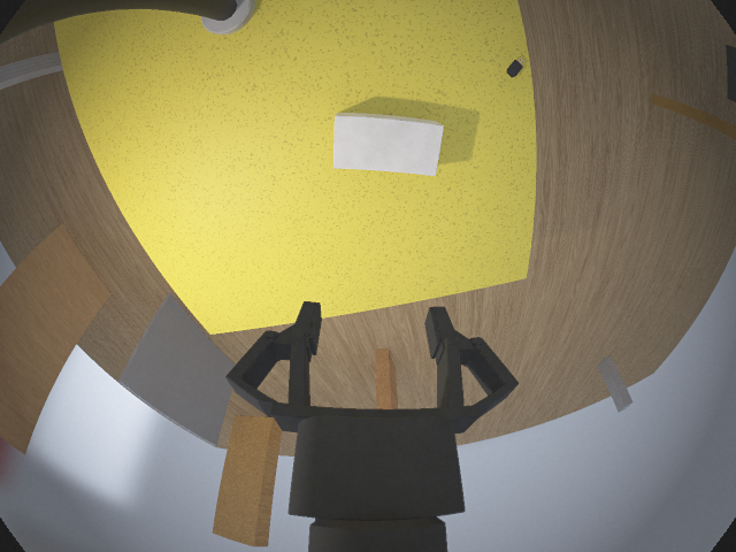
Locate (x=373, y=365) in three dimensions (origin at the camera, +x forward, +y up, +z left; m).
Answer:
(1.932, -0.652, -0.038)

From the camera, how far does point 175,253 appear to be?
54.3 cm

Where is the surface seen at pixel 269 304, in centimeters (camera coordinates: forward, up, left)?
(64.5, -7.0, 24.3)

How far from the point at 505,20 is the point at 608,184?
130.1 cm

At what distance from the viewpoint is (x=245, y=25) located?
26.8cm

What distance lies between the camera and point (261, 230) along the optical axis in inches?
20.22

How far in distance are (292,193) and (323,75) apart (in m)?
0.216

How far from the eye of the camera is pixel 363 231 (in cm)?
51.9

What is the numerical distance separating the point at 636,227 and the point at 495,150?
1683 millimetres

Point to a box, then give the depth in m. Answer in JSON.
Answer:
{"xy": [386, 143], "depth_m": 0.360}

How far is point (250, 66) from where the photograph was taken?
0.315m

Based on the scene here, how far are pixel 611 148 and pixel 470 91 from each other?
48.29 inches

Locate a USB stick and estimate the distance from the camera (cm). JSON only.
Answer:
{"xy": [515, 67], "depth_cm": 30.3}

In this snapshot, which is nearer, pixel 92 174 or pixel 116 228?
pixel 92 174

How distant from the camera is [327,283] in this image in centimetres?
60.2

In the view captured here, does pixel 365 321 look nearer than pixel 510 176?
No

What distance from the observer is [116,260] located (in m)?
1.307

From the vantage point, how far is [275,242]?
1.744ft

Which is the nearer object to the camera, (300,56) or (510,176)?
(300,56)
